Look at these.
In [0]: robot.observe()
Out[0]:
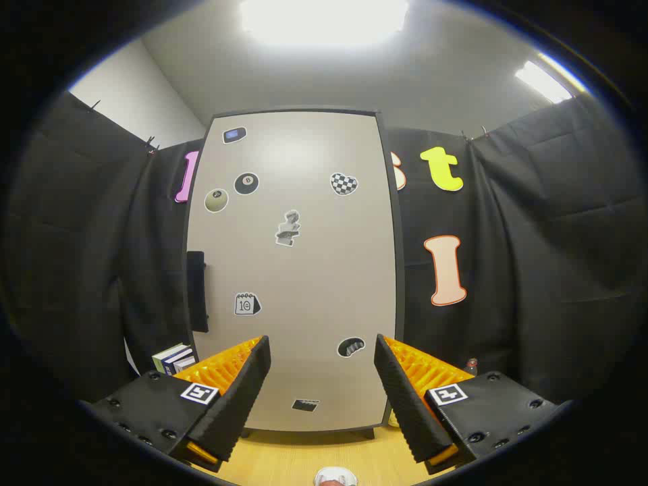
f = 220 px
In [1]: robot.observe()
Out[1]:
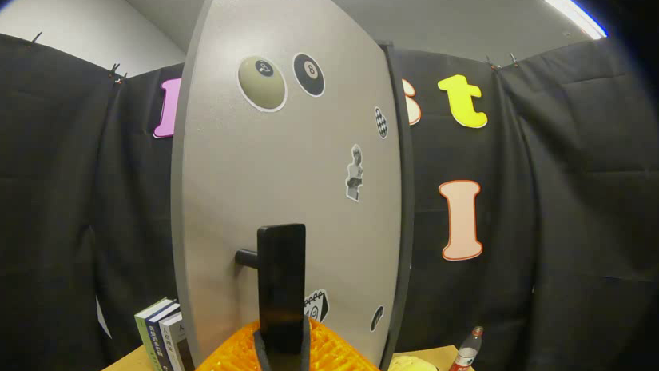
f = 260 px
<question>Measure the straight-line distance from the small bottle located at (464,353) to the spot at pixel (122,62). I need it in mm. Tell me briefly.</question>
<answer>Around 2370 mm, point to point.</answer>
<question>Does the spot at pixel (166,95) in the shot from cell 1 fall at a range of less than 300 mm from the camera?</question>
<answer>no</answer>
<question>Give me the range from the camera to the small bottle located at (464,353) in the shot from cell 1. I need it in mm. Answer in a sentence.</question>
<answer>The camera is 485 mm from the small bottle located at (464,353) in the shot from cell 1.</answer>
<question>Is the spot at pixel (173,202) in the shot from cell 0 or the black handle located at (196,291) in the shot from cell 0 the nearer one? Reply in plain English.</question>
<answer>Closer: the black handle located at (196,291) in the shot from cell 0</answer>
